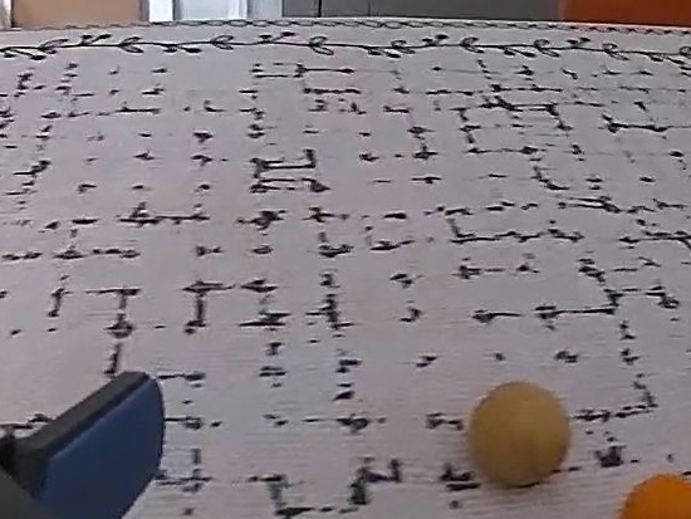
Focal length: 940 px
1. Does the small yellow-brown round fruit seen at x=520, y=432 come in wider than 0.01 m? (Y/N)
Y.
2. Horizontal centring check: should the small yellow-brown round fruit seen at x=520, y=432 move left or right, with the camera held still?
left
